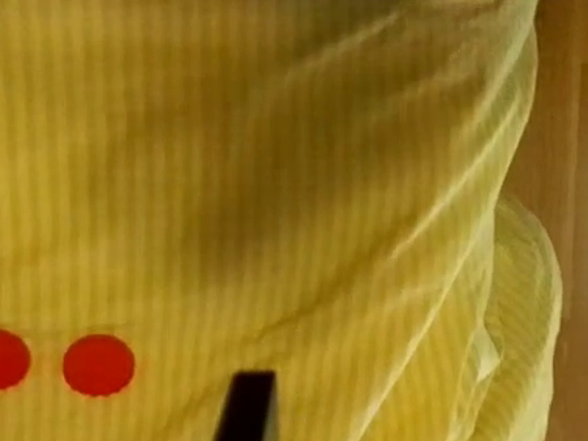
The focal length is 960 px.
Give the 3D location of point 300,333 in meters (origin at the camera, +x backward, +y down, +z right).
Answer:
(-0.440, 0.052, 0.003)

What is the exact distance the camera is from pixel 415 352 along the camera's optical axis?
0.449 metres

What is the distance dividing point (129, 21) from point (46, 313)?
0.441ft

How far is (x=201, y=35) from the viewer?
41.5cm

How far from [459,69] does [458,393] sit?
15.6 cm

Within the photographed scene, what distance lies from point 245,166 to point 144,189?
4.5cm

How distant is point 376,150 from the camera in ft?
1.410

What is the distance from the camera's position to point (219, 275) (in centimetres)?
43.6

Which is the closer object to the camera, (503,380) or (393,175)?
(393,175)

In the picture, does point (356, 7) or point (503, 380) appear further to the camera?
point (503, 380)

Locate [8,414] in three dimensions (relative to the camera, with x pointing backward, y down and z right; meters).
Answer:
(-0.450, 0.090, -0.132)

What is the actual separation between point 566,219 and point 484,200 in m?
0.966

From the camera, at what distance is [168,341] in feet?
1.455

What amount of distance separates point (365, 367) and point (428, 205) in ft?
0.262

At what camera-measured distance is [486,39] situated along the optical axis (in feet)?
1.465

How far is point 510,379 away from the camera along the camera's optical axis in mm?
538

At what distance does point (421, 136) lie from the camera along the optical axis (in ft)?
1.424

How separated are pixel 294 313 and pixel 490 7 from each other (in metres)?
0.169

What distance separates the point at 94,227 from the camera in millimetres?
428

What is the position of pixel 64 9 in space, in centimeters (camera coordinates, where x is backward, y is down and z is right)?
(-40.6, -8.5, -9.3)

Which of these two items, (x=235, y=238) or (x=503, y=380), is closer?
(x=235, y=238)
